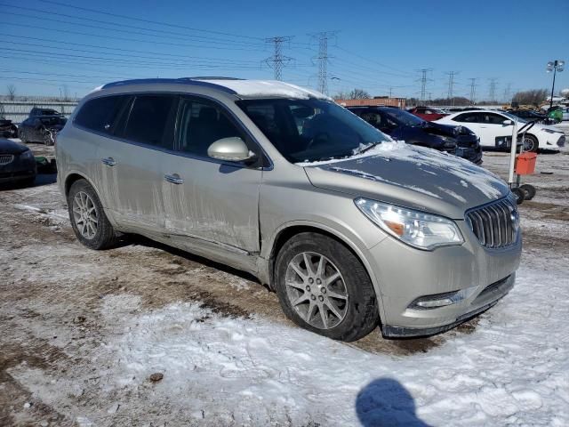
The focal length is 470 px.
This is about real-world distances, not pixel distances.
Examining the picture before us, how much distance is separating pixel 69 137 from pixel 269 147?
9.93 feet

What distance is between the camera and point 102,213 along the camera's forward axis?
203 inches

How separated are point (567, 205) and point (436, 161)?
528 centimetres

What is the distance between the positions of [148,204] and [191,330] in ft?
4.83

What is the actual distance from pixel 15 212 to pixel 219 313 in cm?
553

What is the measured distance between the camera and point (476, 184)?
3.46 meters

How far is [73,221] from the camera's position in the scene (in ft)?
18.6

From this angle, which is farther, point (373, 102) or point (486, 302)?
point (373, 102)

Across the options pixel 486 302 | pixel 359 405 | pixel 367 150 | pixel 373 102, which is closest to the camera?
pixel 359 405

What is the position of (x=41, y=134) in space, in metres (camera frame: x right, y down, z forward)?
(-10.74, -3.47, 20.73)

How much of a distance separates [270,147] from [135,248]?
2750mm

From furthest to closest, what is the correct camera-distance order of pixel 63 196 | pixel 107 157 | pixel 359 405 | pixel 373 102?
pixel 373 102 > pixel 63 196 > pixel 107 157 > pixel 359 405

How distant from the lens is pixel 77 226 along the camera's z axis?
561 centimetres

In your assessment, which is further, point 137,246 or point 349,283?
point 137,246

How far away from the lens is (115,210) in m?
4.92

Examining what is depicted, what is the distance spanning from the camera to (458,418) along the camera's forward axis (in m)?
2.52

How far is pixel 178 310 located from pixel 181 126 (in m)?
1.63

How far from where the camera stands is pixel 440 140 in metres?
10.3

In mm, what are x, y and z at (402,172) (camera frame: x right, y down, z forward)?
(864, -303, 3443)

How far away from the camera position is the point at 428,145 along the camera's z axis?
34.0 feet

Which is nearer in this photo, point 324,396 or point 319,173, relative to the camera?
point 324,396

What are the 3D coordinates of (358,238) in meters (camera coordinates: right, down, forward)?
(0.48, 0.16, 3.01)

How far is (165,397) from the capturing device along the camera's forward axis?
108 inches
